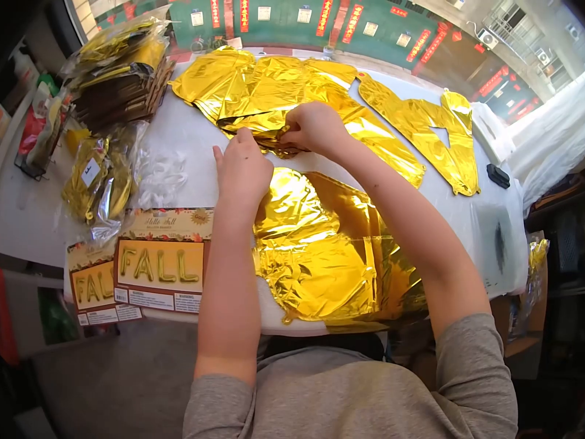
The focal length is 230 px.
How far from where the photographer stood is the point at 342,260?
345 mm

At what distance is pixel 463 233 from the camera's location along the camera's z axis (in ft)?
1.252

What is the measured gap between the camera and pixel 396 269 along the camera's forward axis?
13.70 inches

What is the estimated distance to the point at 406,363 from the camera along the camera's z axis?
0.849 m

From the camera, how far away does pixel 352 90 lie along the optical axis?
44.7 cm

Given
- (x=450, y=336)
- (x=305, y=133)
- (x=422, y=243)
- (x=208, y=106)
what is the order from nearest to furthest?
1. (x=450, y=336)
2. (x=422, y=243)
3. (x=305, y=133)
4. (x=208, y=106)

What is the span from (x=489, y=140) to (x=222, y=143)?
72.1cm

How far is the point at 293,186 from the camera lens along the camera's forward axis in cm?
36.9

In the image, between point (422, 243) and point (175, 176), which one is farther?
point (175, 176)

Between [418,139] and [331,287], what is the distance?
378 mm

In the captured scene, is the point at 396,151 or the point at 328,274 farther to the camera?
the point at 396,151

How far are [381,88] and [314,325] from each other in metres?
0.542

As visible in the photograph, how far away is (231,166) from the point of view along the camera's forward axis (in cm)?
28.5

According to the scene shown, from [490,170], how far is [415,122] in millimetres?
274

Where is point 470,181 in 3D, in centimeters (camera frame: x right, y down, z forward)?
(42.8, -10.0, 41.7)

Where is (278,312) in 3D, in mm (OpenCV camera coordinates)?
(-23, 138, 316)

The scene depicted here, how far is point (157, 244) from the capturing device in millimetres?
308

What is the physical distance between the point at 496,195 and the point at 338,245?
0.514m

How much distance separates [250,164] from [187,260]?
17.0 centimetres

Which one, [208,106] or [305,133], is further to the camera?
[208,106]

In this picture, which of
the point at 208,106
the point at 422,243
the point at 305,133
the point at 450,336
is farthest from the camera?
the point at 208,106

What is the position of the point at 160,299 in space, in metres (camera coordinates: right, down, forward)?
(-0.208, 0.120, 0.292)

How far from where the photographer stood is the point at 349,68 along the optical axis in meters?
0.472
